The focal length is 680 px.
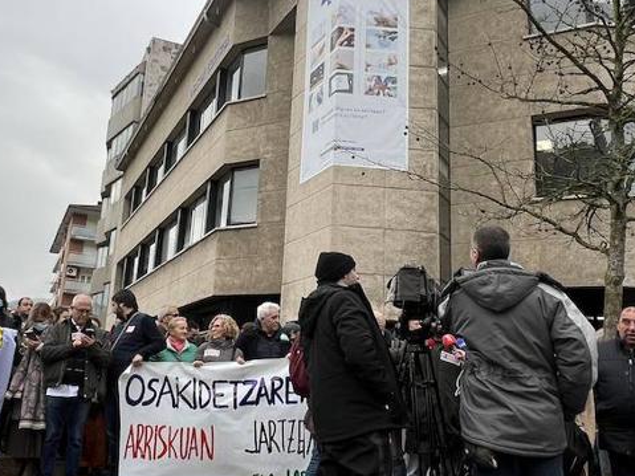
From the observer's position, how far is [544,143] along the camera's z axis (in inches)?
524

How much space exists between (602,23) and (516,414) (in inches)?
244

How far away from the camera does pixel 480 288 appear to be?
369 centimetres

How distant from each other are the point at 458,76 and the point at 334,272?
441 inches

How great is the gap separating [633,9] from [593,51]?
2.07ft

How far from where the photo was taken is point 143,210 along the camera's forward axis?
969 inches

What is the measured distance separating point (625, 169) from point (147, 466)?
5845 millimetres

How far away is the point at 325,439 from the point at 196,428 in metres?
3.35

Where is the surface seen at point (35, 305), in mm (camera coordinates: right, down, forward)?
(-3243, 763, 7457)

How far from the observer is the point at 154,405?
6646 millimetres

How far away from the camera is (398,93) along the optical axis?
1308 cm

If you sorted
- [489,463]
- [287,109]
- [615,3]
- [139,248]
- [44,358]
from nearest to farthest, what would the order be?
1. [489,463]
2. [44,358]
3. [615,3]
4. [287,109]
5. [139,248]

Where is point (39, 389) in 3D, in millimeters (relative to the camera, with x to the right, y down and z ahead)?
(-2727, 1459, 6408)

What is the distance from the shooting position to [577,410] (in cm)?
364

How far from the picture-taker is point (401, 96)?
42.9ft

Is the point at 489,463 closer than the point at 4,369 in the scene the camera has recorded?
Yes

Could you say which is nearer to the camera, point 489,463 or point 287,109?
point 489,463

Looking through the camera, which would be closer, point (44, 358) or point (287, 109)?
point (44, 358)

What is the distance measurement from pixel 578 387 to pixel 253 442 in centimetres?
382

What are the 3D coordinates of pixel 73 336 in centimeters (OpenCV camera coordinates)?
(-237, 94, 636)

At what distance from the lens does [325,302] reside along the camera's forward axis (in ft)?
12.6

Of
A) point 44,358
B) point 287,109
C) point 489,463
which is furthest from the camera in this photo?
point 287,109

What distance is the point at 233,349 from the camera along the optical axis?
282 inches
